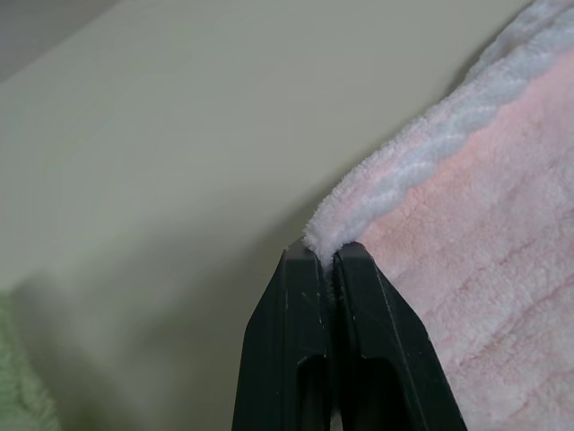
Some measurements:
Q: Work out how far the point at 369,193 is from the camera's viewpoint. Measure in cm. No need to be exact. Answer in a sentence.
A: From the viewpoint of this photo, the point at 369,193 is 10 cm away.
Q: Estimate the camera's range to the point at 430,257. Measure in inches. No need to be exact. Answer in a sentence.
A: The point at 430,257 is at a depth of 4 in.
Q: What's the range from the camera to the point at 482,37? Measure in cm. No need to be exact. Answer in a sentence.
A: From the viewpoint of this photo, the point at 482,37 is 15 cm away.
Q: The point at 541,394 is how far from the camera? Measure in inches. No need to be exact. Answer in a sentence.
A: From the viewpoint of this photo, the point at 541,394 is 3 in away.
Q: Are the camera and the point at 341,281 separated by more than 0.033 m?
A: Yes
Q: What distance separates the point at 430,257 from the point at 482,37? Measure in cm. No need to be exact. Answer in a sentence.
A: The actual distance between the point at 430,257 and the point at 482,37 is close to 11 cm.
